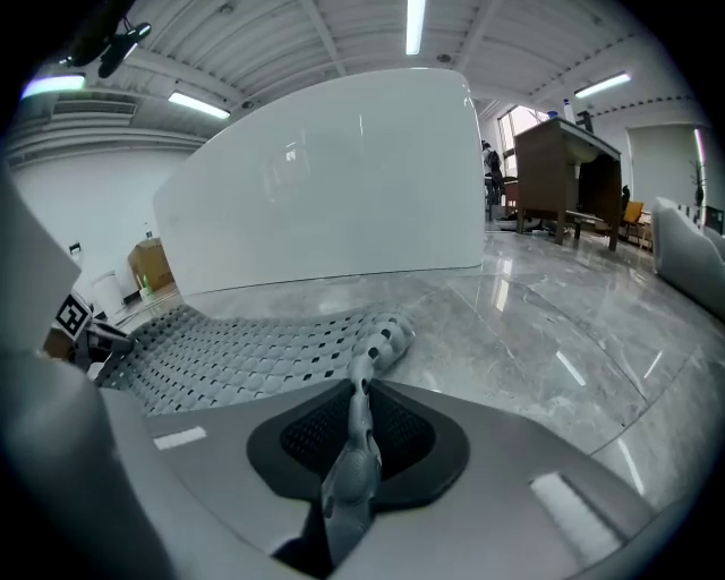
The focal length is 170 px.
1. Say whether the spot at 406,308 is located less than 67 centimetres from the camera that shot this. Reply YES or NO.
YES
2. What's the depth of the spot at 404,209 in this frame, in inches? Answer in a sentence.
The spot at 404,209 appears at a camera distance of 15.2 inches.
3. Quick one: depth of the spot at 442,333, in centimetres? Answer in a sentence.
The distance from the camera to the spot at 442,333 is 21.5 centimetres.
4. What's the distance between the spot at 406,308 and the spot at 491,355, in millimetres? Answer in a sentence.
As the crow flies, the spot at 406,308 to the spot at 491,355 is 145 millimetres.
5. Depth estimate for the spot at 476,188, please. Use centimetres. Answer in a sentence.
Looking through the camera, the spot at 476,188 is about 34.2 centimetres away.
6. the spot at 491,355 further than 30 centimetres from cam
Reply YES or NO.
NO
